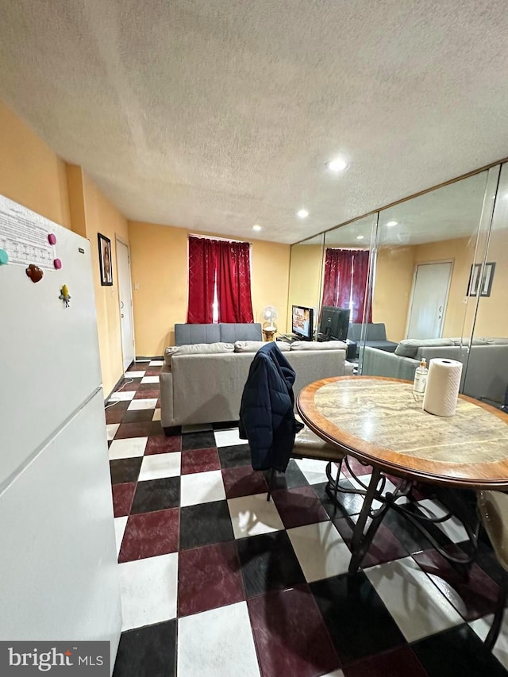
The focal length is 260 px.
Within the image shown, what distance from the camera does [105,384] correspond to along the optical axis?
2900mm

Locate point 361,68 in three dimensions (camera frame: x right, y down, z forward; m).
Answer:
(0.48, -1.21, 1.17)

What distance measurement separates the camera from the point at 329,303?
4.85 meters

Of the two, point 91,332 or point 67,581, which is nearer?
point 67,581

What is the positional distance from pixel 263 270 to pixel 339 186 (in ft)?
9.20

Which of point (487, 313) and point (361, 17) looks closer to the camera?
point (361, 17)

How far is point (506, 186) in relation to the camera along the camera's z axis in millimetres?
2080

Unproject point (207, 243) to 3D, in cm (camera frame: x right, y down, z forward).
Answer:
(-83, -170, 468)

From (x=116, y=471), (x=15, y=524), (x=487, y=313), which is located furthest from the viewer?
(x=487, y=313)

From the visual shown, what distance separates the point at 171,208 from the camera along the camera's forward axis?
3.35 metres

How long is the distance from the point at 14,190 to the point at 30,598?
2.08 m

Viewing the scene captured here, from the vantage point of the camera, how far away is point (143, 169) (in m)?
2.25

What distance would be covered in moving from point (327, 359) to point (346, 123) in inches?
70.5

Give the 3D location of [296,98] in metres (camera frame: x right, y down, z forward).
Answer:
(0.22, -1.26, 1.38)

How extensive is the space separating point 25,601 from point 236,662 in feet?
2.94

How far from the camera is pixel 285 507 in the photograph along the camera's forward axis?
161cm

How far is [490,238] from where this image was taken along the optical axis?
2.29 meters

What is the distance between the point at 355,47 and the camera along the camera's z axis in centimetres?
108

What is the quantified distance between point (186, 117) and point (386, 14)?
1.07 metres

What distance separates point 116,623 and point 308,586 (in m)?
0.79

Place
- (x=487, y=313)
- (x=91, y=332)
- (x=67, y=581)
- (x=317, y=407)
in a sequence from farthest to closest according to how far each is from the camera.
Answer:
(x=487, y=313)
(x=317, y=407)
(x=91, y=332)
(x=67, y=581)

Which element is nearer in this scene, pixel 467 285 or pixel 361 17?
pixel 361 17

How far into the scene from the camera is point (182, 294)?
470 centimetres
